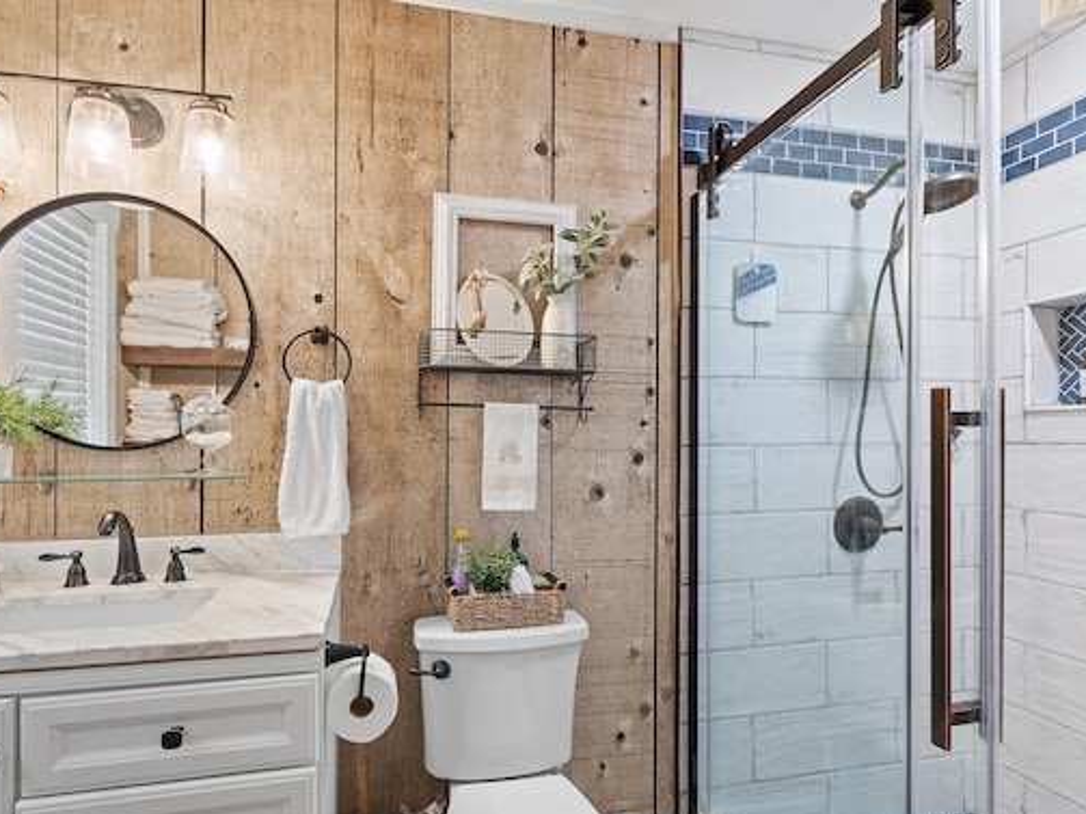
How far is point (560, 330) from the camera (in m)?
1.778
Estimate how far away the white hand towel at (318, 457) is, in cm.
164.4
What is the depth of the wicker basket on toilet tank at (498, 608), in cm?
162.6
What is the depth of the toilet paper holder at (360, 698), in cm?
129.8
